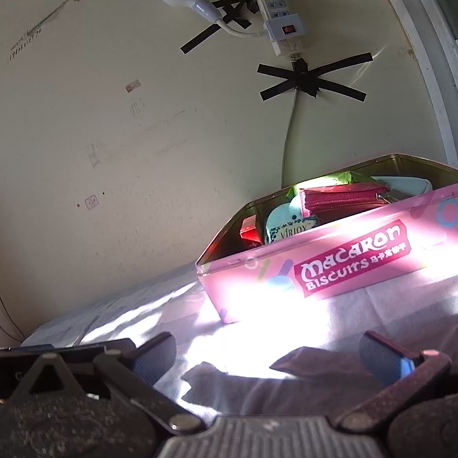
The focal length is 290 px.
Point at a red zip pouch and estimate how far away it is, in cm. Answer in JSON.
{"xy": [328, 202], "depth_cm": 31.0}
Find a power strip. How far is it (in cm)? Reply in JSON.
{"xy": [284, 27], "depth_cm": 36.8}
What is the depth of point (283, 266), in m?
0.269
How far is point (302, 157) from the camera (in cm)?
53.0
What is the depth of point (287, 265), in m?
0.268
